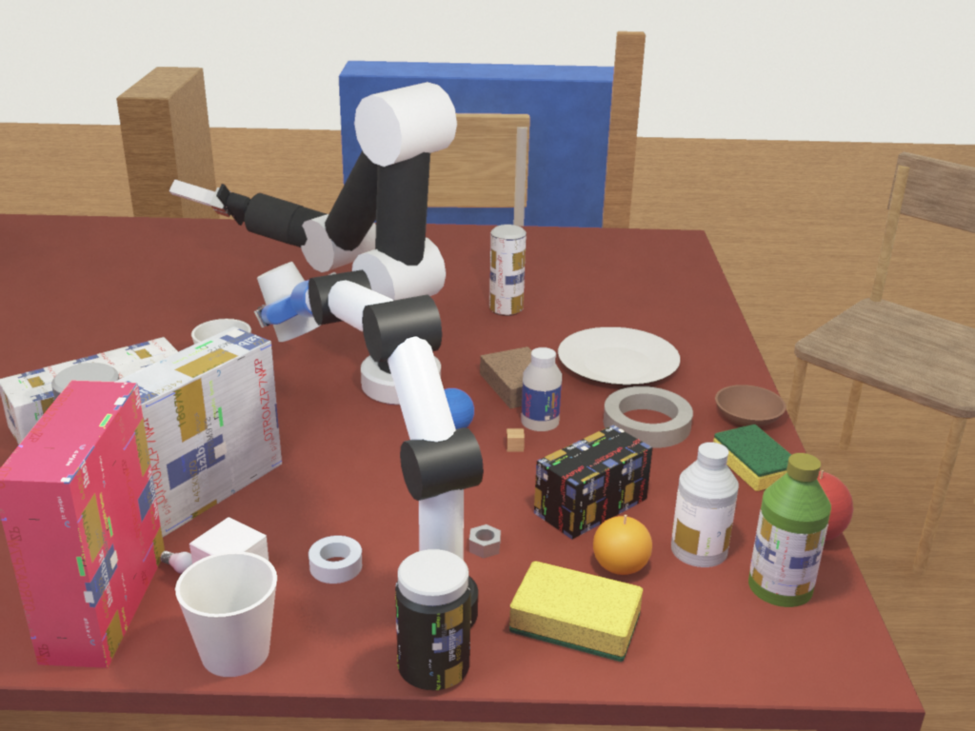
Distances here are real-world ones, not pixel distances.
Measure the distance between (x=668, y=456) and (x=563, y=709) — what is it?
430 millimetres

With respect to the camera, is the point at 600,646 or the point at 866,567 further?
the point at 866,567

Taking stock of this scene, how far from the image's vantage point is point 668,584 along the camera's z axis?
3.534 feet

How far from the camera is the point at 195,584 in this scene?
964 millimetres

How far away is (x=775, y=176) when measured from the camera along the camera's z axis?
5096 millimetres

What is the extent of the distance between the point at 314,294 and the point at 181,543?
0.999 ft

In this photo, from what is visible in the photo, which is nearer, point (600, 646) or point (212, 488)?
point (600, 646)

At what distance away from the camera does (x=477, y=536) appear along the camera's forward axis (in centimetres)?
112.6

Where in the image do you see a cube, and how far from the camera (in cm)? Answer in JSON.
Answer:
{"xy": [515, 440], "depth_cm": 128.3}

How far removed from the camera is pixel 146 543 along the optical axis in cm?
104.8

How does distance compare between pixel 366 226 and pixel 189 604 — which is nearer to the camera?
pixel 189 604

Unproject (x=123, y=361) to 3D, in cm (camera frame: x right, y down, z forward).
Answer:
(-46.5, -0.5, 133.4)

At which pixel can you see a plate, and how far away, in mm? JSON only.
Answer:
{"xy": [619, 355], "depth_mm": 1512}

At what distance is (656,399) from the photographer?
4.515 ft

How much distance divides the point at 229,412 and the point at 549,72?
2.157 meters

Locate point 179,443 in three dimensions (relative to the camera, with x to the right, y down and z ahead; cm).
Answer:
(-32.6, 8.2, 110.9)

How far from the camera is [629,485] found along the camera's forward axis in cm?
117.3

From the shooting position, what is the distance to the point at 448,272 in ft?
5.821

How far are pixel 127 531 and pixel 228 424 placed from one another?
19.9cm
